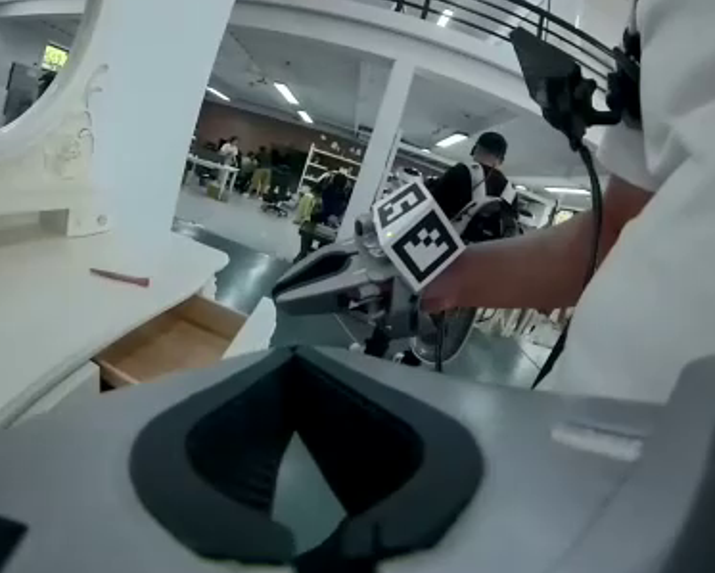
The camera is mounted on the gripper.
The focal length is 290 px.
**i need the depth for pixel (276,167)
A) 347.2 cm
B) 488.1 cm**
B

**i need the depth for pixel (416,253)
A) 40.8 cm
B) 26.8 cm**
B

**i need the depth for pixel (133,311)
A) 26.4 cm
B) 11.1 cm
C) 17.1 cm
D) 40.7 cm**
D

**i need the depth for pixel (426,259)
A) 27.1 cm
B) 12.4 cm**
A

